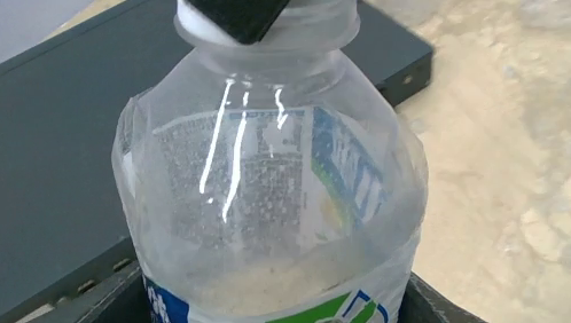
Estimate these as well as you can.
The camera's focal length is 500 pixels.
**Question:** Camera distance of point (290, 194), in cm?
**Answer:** Approx. 8.5 centimetres.

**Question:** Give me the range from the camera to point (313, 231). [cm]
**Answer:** Approx. 8.6 centimetres.

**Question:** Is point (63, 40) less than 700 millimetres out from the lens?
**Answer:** Yes.

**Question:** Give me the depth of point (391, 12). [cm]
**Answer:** Approx. 52.2 centimetres.

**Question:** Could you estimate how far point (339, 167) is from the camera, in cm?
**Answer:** Approx. 8.7 centimetres.

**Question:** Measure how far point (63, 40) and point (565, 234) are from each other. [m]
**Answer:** Approx. 0.505 metres.

